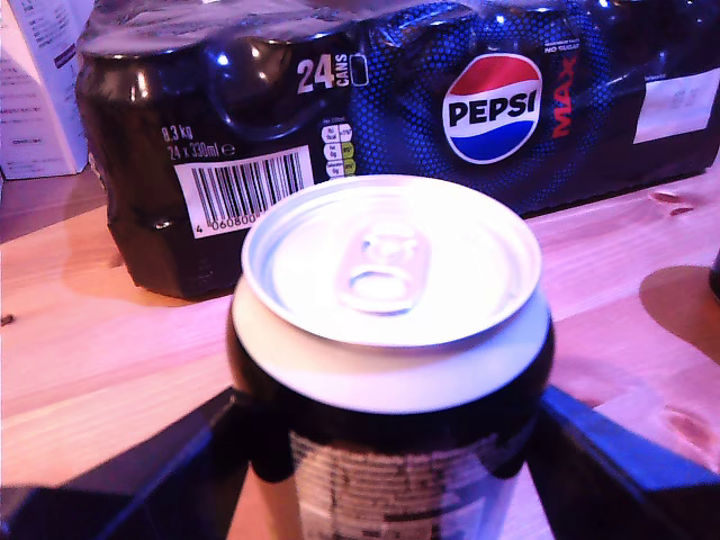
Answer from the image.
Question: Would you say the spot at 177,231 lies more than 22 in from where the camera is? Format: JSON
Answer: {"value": false}

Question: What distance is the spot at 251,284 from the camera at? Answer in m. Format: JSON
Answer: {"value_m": 0.09}

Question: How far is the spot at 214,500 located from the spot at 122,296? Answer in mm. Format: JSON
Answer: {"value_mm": 193}

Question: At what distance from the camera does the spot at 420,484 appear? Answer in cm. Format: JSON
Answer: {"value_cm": 8}

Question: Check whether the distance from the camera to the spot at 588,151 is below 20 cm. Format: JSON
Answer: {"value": false}

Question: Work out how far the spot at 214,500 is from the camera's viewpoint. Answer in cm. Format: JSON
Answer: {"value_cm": 10}

